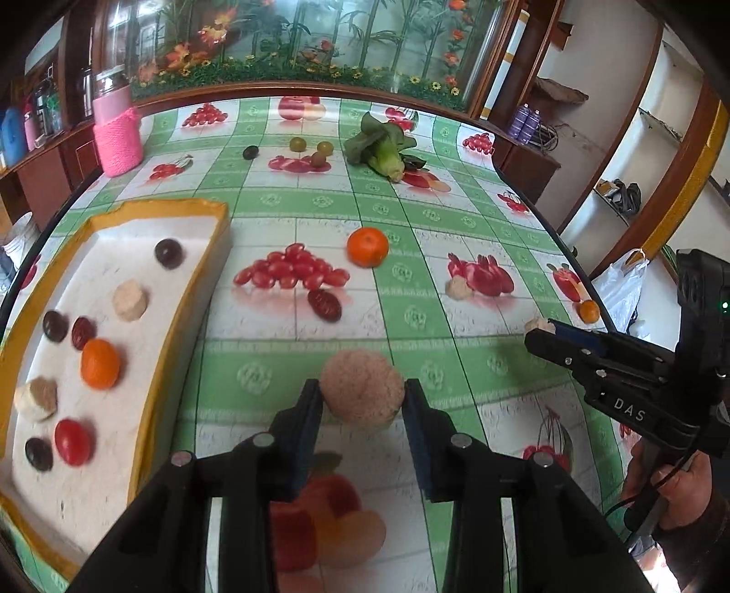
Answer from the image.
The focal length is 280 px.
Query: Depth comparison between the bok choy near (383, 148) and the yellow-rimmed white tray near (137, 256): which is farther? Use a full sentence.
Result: Of the bok choy near (383, 148) and the yellow-rimmed white tray near (137, 256), the one farther from the camera is the bok choy.
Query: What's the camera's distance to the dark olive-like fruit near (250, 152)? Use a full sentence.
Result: The photo places the dark olive-like fruit near (250, 152) at a depth of 32.6 cm.
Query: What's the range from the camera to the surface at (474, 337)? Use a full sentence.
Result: Looking through the camera, the surface at (474, 337) is about 22.9 cm away.
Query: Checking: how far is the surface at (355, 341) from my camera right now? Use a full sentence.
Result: The z-distance from the camera to the surface at (355, 341) is 20.3 cm.
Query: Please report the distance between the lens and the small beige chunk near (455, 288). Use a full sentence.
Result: The photo places the small beige chunk near (455, 288) at a depth of 24.4 cm.
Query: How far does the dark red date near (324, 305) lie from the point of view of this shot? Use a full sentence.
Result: The dark red date near (324, 305) is at a depth of 21.5 cm.
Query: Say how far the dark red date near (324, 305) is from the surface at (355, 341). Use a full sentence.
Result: The 3D distance between the dark red date near (324, 305) and the surface at (355, 341) comes to 3.8 cm.
